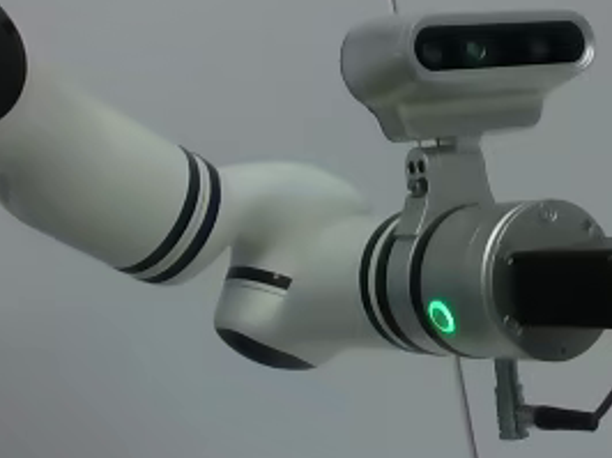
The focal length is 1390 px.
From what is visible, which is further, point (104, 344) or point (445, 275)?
point (104, 344)

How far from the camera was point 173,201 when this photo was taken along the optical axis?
58.9 centimetres

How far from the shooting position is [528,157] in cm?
89.2

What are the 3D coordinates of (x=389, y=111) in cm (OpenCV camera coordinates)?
(3.4, -4.8, 56.3)

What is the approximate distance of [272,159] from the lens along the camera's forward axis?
0.88 metres

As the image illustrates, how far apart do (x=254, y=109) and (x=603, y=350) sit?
27.7cm

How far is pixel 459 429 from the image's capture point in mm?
903

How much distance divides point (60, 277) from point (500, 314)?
42.4 cm

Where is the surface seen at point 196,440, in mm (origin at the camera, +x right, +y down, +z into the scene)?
(-69, 134, 889)

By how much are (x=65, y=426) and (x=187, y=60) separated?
0.24 m

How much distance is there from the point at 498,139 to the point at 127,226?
370 millimetres

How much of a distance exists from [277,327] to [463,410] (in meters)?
0.30

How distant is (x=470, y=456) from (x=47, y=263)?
0.976ft

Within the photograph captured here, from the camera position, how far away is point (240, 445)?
35.10 inches

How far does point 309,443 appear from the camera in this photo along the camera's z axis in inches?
35.22

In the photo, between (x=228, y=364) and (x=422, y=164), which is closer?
(x=422, y=164)

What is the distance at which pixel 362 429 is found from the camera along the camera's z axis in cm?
89.7

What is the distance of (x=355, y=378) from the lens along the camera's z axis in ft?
2.93

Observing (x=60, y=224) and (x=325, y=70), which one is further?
(x=325, y=70)

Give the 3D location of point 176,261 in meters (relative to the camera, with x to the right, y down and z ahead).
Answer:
(-0.057, 0.014, 0.609)

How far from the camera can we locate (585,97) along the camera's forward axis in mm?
891
